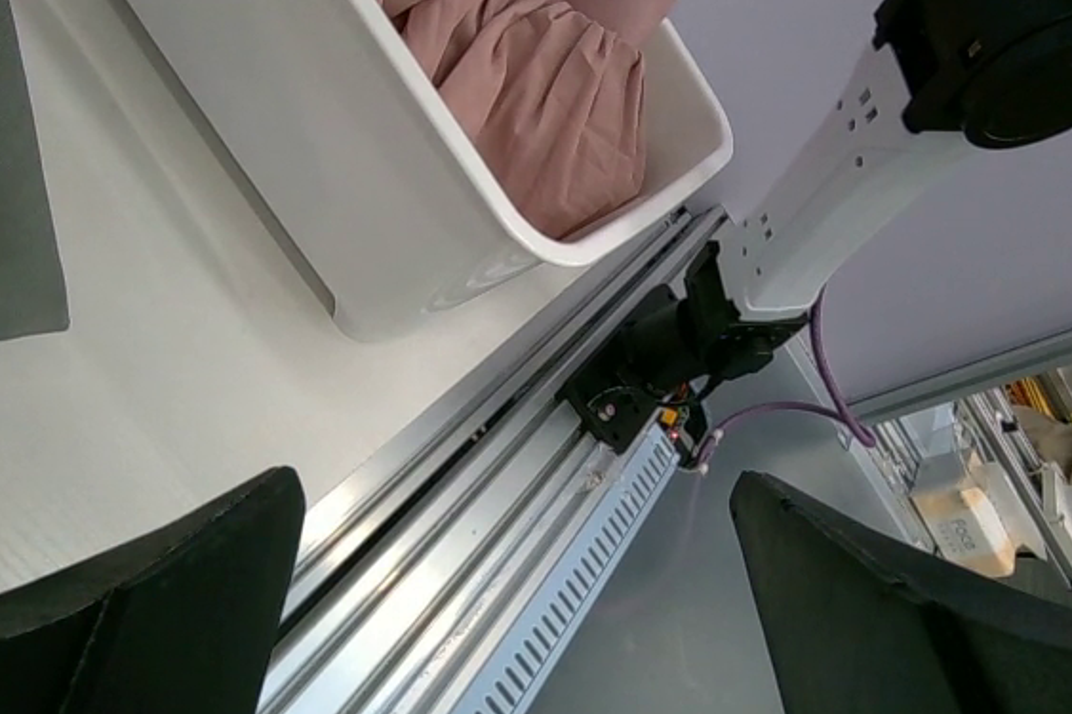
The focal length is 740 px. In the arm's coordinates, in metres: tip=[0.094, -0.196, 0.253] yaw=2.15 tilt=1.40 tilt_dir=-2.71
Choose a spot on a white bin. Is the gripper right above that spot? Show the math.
White bin: at (265, 21)
Going straight down, the gripper lands at: (142, 635)
Offset right in the picture ≈ -0.039 m, after correcting for the viewing angle (in raw pixels, the point is right of the landing spot)
Offset up in the picture ≈ 0.251 m
Picture right, in the arm's axes = (cos(yaw), sin(yaw)) = (cos(2.15), sin(2.15)) = (-0.547, 0.837)
Picture up, in the arm's axes = (-sin(yaw), cos(yaw)) = (-0.837, -0.547)
Move = offset right × picture right + offset up × picture up = -0.039 × (-0.547, 0.837) + 0.251 × (-0.837, -0.547) = (-0.189, -0.170) m
New position = tip + move = (0.094, -0.196) + (-0.189, -0.170) = (-0.095, -0.366) m
Length of the move = √((-0.189)² + (-0.170)²) = 0.254 m
Lined up (within 0.02 m)? 0.254 ≥ 0.02, so no
